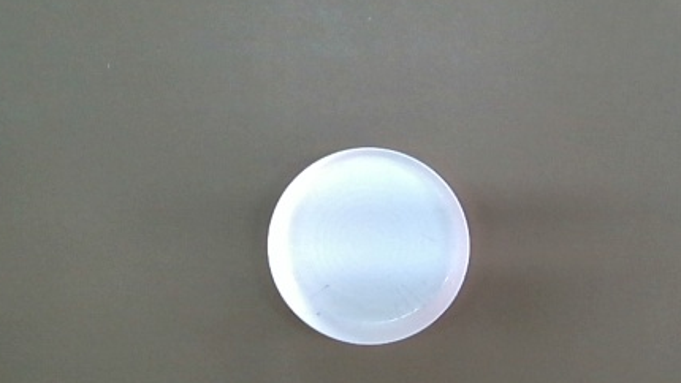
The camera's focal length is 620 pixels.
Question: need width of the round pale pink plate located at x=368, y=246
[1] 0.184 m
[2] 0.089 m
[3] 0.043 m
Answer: 1

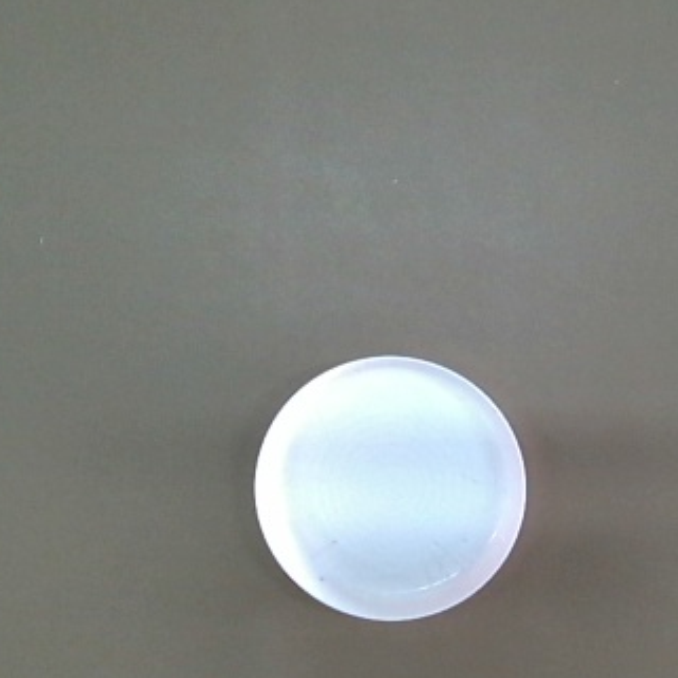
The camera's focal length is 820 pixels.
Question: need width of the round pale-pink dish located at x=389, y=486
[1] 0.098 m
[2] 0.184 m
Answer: 2

